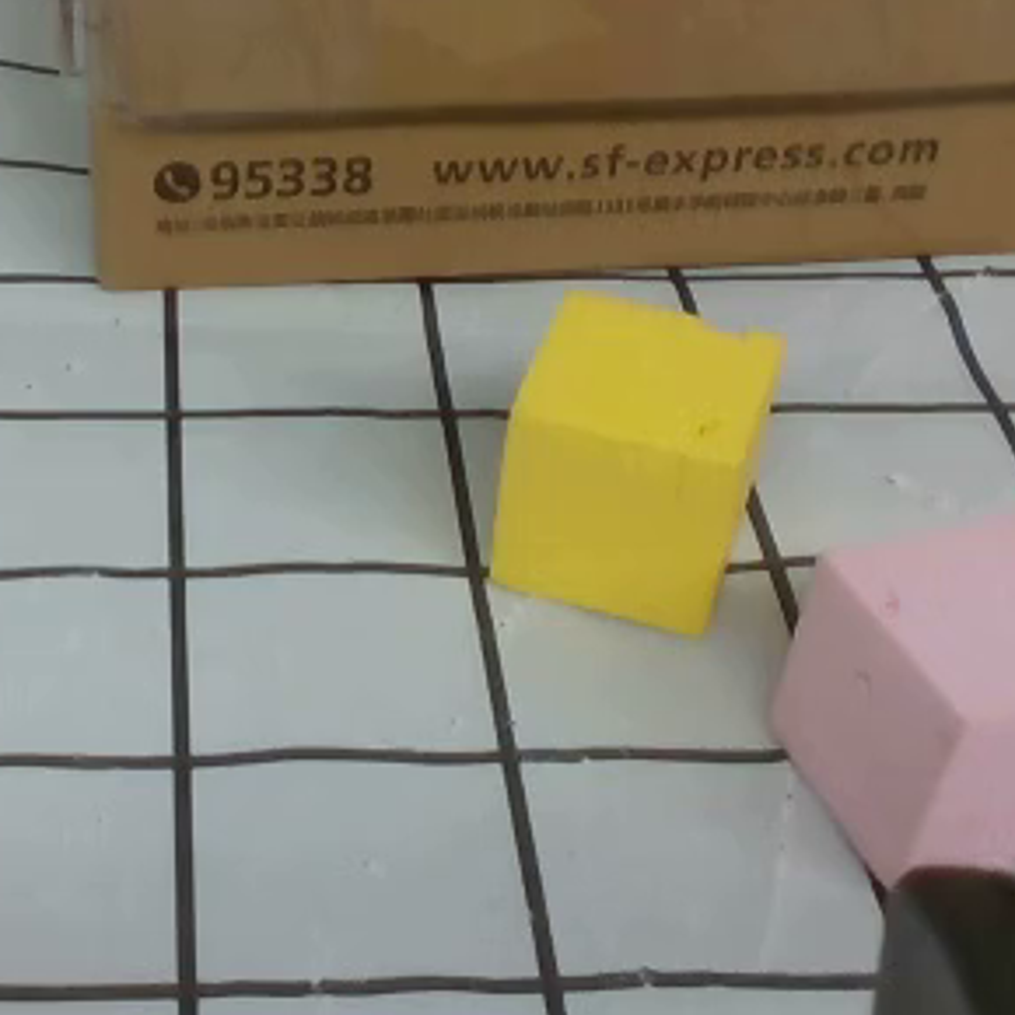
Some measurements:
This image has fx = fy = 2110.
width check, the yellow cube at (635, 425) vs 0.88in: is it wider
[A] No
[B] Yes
B
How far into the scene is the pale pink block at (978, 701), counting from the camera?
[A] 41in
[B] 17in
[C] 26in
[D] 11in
D
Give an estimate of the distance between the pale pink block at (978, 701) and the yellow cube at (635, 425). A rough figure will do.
3in
